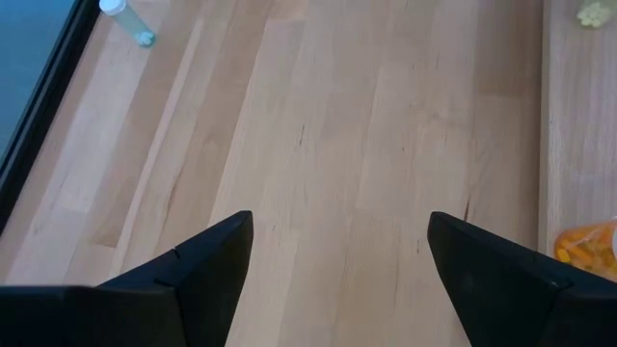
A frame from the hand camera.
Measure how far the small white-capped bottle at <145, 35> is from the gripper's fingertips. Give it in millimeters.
roughly 397mm
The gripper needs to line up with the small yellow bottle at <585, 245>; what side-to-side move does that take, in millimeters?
right by 178mm
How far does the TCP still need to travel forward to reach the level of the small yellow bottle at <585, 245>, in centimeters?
roughly 8.7cm
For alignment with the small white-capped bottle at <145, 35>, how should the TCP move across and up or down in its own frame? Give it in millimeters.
left by 216mm / up by 90mm
